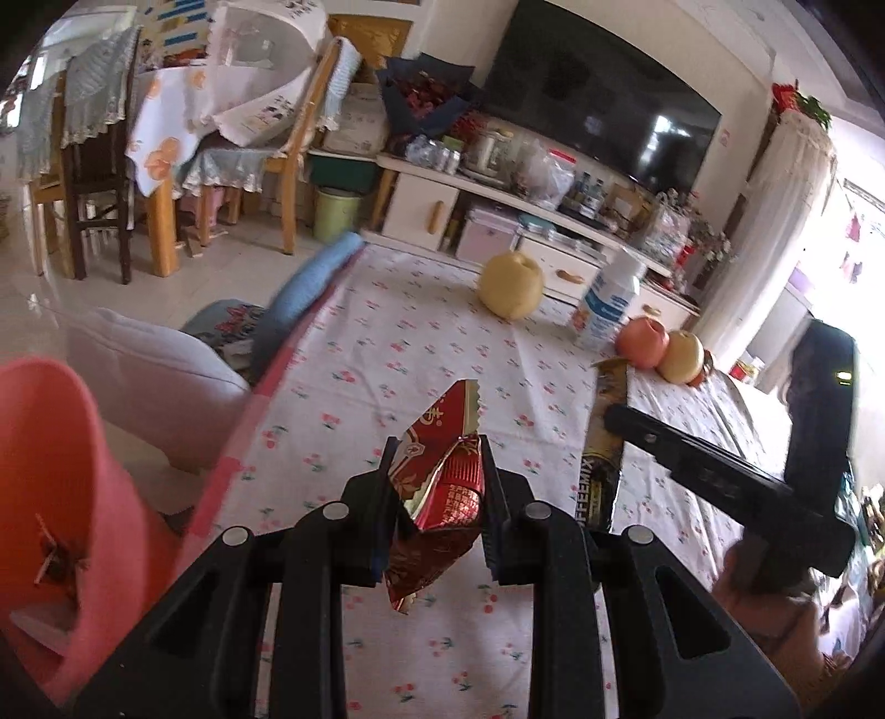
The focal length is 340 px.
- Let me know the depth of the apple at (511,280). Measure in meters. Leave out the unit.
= 0.365
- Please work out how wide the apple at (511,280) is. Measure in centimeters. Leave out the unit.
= 7.5
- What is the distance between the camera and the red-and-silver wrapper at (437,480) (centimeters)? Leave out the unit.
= 8.7
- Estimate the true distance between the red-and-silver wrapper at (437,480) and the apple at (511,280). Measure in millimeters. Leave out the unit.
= 314
